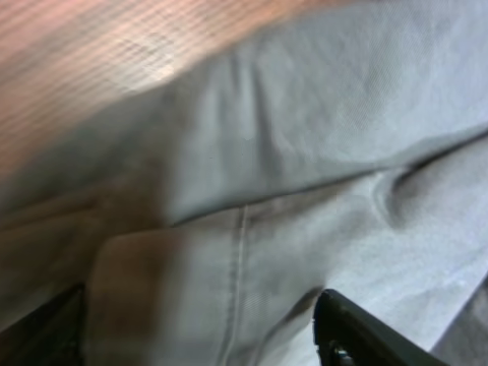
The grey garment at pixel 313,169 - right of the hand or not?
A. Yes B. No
A.

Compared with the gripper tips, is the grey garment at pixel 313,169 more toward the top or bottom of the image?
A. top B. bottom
A.

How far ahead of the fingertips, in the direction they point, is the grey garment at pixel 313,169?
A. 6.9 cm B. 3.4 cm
A.

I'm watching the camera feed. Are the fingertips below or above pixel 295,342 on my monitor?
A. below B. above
B.

